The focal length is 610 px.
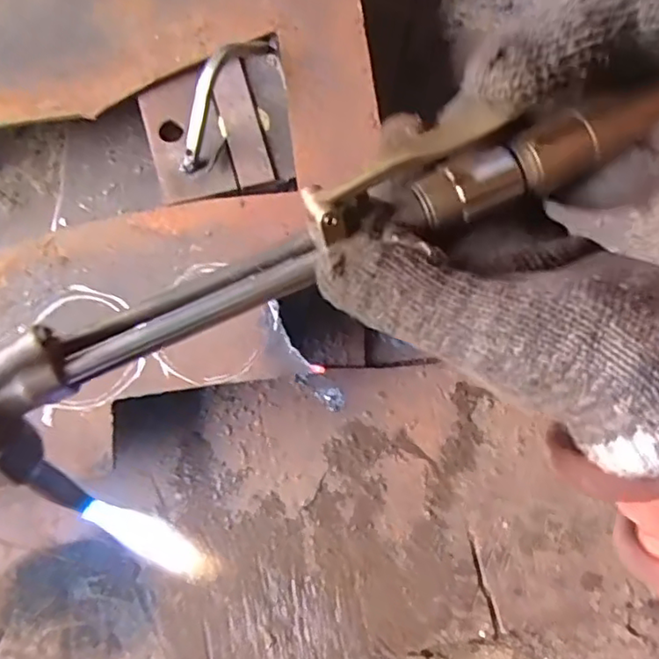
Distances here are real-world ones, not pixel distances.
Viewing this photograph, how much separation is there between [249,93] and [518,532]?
0.416m

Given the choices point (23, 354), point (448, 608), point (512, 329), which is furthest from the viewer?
point (448, 608)

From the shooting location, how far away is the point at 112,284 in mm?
469

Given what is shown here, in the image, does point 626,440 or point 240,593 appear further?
point 240,593

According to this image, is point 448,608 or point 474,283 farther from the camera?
point 448,608

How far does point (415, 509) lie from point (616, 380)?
1.077 ft

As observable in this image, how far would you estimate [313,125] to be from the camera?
0.484 metres

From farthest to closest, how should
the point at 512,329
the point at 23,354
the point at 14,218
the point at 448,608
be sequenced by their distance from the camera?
the point at 14,218, the point at 448,608, the point at 23,354, the point at 512,329

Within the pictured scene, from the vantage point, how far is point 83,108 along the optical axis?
0.490 metres

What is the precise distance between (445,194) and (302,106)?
0.286 metres

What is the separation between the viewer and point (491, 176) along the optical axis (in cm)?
23.7

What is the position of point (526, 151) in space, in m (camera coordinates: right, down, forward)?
(0.078, -0.071, 0.242)

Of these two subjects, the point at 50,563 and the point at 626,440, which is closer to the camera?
the point at 626,440

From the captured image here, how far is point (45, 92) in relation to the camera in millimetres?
494

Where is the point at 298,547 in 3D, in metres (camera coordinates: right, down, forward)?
(-0.024, 0.171, 0.478)

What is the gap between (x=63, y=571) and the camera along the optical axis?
0.469m

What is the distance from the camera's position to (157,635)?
1.518 ft

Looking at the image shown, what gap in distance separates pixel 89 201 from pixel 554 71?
0.443 meters

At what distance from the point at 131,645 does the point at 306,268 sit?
14.79 inches

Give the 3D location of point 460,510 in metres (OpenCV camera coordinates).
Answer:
(0.105, 0.144, 0.485)

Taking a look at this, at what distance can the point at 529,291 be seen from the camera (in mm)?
192

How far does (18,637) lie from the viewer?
0.458 m

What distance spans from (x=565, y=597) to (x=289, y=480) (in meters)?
0.229
